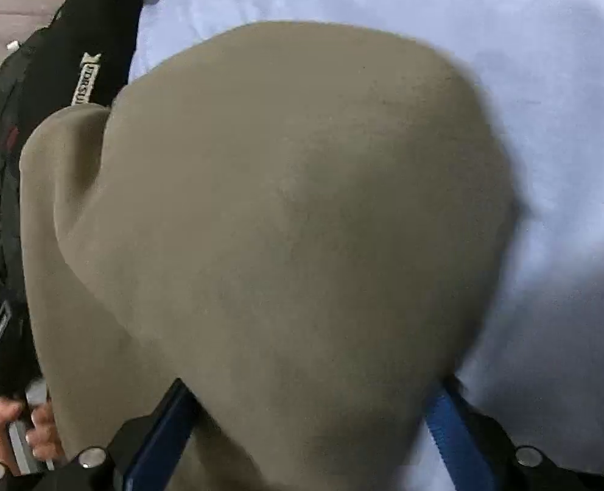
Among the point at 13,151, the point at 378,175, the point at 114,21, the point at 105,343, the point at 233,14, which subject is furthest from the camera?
the point at 13,151

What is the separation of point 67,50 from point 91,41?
0.035 meters

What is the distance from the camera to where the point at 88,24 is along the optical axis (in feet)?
1.073

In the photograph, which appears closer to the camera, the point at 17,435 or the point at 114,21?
the point at 17,435

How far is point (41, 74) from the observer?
369 mm

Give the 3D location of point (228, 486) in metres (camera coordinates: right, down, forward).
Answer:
(-0.027, 0.084, 0.110)

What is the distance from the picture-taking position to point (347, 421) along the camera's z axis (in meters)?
0.098

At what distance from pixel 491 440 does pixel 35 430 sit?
0.371 metres

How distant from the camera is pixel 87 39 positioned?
0.331 metres

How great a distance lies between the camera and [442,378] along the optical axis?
104 mm

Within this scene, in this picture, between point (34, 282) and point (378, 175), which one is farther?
point (34, 282)

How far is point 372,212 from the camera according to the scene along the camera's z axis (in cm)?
10.0

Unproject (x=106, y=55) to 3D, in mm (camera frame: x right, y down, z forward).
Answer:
(-223, -224, 347)

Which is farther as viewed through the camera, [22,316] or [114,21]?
[114,21]

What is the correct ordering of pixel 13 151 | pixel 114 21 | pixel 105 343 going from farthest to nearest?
pixel 13 151 > pixel 114 21 > pixel 105 343

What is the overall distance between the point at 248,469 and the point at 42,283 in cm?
13.5

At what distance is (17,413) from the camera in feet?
0.841

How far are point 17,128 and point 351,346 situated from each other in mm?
598

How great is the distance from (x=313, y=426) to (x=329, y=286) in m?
0.041

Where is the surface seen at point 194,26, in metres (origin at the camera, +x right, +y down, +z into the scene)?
(-0.079, -0.165, 0.236)

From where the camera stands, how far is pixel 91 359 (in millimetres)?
138

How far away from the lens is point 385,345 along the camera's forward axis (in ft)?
0.321

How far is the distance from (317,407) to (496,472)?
0.053 metres
